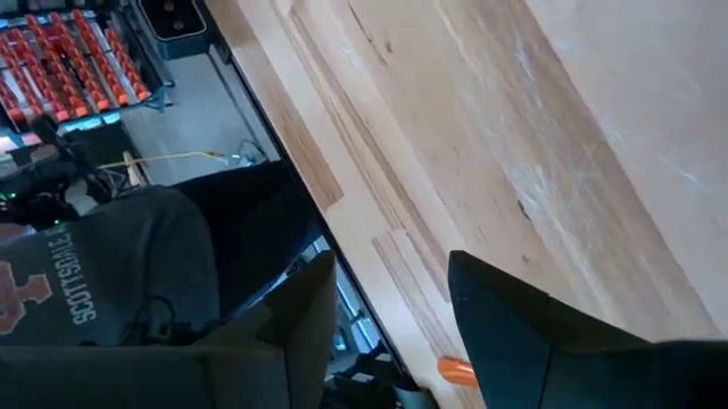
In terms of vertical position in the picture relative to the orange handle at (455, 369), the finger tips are further up.
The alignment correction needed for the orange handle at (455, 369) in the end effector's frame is 2.1 inches right and 5.5 inches down.
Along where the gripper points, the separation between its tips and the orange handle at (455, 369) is 4.0 inches.
